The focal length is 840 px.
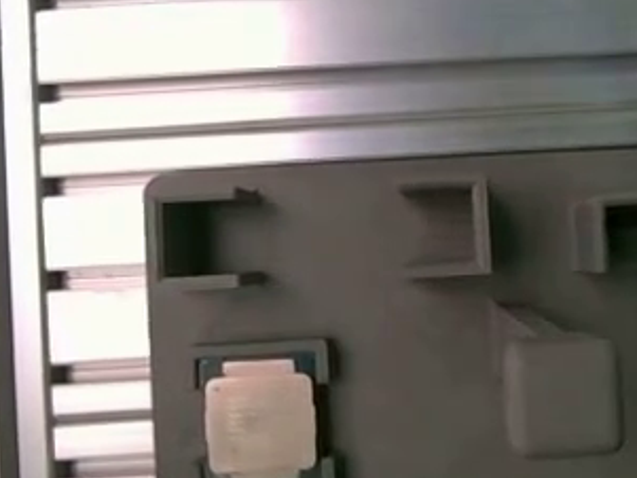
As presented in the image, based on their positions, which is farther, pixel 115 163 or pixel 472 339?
pixel 115 163

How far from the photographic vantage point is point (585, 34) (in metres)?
0.35

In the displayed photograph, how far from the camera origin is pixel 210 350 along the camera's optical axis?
0.35 metres

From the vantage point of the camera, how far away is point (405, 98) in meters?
0.36

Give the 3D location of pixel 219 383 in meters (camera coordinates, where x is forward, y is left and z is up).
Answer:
(0.343, 0.038, -0.057)

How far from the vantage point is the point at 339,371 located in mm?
353

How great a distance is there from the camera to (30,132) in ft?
1.24

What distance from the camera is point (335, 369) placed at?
0.35 m

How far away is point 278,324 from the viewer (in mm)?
356

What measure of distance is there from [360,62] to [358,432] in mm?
156

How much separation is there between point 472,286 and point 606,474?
0.10 metres

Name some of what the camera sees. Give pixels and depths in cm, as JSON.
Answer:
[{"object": "grey fixture", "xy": [407, 318], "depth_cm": 34.9}]

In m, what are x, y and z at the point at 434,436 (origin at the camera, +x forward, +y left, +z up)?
(0.348, -0.049, -0.082)

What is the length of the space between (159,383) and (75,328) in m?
0.04

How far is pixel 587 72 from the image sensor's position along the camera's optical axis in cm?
34.6

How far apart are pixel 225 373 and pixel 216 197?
0.07 meters

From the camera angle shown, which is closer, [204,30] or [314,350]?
[314,350]
